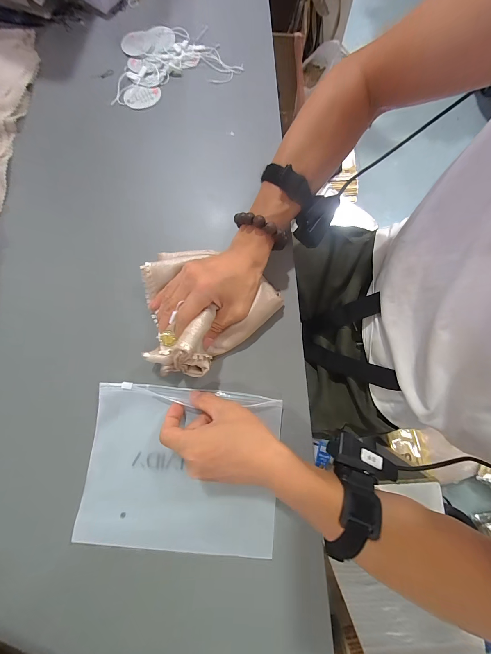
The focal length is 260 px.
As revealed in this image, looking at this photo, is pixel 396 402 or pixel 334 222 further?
pixel 334 222

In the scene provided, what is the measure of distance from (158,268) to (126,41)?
1.374 feet

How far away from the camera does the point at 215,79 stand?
0.41 metres

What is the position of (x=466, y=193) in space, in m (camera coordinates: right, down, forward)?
(0.209, -0.127, 0.231)

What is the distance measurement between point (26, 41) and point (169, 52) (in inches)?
9.12

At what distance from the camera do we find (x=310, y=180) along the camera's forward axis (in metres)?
0.31

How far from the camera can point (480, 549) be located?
220mm

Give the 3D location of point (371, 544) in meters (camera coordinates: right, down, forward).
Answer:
(0.111, 0.189, 0.233)

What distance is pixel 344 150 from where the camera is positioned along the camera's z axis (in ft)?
0.98

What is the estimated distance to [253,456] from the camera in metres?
0.26

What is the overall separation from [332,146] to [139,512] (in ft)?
1.58

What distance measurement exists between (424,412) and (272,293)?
0.27 m

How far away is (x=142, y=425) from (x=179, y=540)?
0.14m

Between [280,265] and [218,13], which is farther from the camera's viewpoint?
[218,13]

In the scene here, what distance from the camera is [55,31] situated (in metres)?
0.44

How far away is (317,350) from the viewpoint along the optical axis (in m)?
0.47

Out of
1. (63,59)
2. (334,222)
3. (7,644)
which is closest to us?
(7,644)

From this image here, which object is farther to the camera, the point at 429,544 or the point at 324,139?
the point at 324,139

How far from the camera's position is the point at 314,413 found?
454 mm

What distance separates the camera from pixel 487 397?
0.895ft

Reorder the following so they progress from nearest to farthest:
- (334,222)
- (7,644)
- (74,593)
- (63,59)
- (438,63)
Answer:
(438,63) < (7,644) < (74,593) < (63,59) < (334,222)

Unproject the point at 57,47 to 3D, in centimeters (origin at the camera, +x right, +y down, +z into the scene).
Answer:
(-30.7, -46.5, 43.4)

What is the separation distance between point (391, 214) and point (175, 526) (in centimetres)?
132.6
